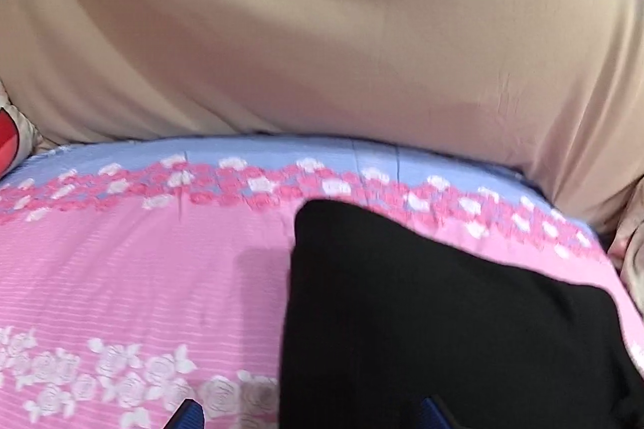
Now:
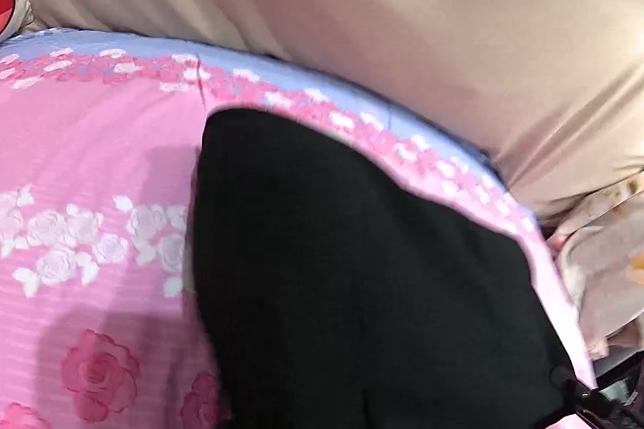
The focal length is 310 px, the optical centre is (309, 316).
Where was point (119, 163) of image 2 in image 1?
[95, 304]
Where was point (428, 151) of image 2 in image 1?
[448, 190]
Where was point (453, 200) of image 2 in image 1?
[480, 245]
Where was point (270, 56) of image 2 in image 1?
[260, 133]
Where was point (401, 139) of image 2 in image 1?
[412, 186]
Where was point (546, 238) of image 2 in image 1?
[606, 248]
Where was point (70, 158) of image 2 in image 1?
[61, 302]
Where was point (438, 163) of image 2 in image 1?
[460, 201]
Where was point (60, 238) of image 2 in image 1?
[53, 381]
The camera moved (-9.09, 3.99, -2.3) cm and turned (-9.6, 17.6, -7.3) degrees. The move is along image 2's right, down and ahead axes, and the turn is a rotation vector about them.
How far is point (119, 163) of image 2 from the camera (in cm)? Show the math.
Same point in image 1: (95, 304)
Lens distortion: too large to triangulate
Estimated depth ~ 16.1 cm
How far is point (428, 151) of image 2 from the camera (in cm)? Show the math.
Same point in image 1: (448, 190)
Lens distortion: too large to triangulate
Estimated depth ~ 42.7 cm
